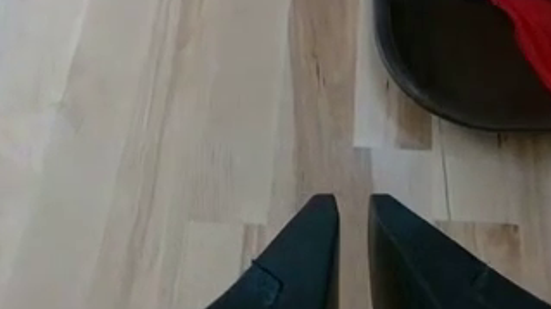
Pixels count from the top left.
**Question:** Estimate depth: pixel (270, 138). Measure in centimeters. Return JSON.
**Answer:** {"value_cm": 31.7}

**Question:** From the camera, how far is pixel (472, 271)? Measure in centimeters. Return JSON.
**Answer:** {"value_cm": 7.3}

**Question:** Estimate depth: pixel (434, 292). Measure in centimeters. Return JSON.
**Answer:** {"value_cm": 6.9}

